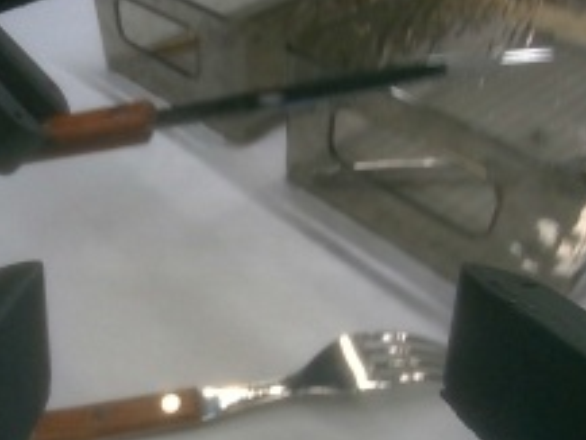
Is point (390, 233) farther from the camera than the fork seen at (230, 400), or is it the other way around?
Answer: Point (390, 233).
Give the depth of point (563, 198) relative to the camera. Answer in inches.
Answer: Approx. 8.5 in.
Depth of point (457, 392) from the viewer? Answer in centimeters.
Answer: Approx. 10.2 cm.
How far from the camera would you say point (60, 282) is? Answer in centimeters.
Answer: Approx. 26.3 cm.
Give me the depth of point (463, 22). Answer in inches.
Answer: Approx. 15.3 in.
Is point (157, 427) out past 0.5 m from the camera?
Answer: No.
